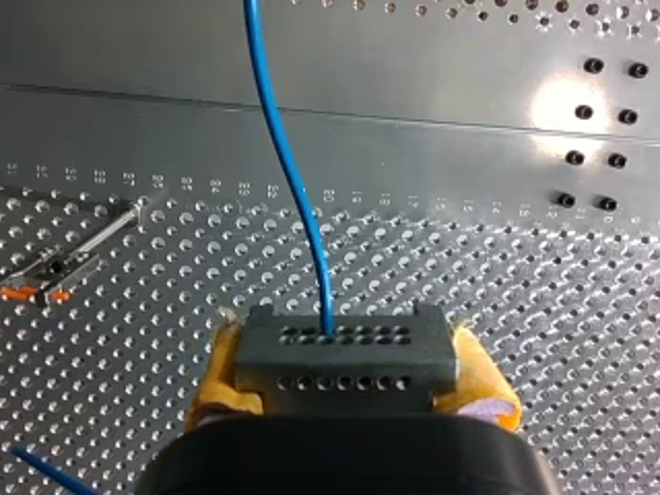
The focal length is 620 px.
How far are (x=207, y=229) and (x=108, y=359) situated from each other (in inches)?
5.18

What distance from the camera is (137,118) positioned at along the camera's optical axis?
425 mm

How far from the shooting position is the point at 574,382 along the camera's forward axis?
482mm

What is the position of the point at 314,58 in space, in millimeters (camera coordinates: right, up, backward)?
(-10, 124, -414)

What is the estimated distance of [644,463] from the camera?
503 mm

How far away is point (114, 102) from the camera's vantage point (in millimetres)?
422

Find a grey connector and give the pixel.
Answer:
[343, 370]

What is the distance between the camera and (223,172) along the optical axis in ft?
1.43

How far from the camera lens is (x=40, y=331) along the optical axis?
470 millimetres

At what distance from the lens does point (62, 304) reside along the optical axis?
0.46 meters

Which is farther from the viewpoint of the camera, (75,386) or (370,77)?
(75,386)

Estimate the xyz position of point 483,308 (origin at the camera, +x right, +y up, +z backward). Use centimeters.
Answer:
(11.5, -4.6, -46.4)

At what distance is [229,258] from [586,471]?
13.29 inches

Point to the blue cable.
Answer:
(293,176)

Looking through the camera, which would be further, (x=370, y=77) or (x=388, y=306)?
(x=388, y=306)

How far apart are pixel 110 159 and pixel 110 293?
0.10 m

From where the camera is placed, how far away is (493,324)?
0.47m

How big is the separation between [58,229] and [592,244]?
0.38m
